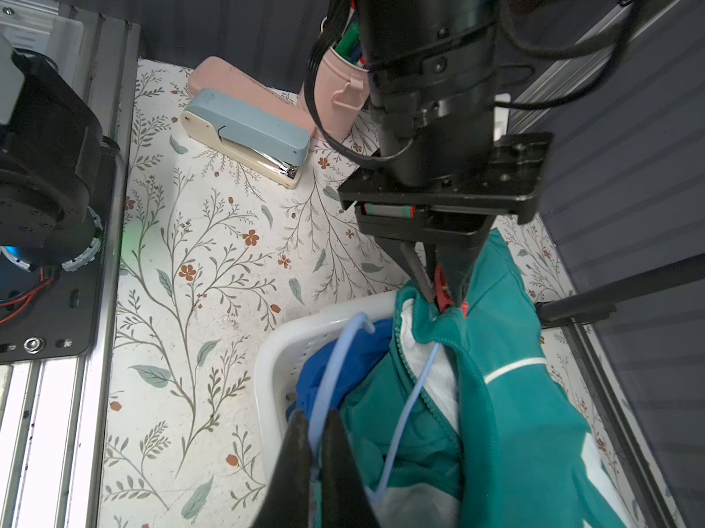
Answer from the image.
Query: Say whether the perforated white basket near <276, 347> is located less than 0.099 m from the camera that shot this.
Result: no
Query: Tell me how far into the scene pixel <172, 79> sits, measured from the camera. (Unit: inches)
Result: approximately 13.9 in
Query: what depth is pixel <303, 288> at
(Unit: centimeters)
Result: approximately 33.5 cm
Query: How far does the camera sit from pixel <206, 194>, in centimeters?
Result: approximately 32.0 cm
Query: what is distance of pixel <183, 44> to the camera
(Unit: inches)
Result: approximately 15.8 in
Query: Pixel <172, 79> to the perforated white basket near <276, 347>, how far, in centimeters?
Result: approximately 36.2 cm
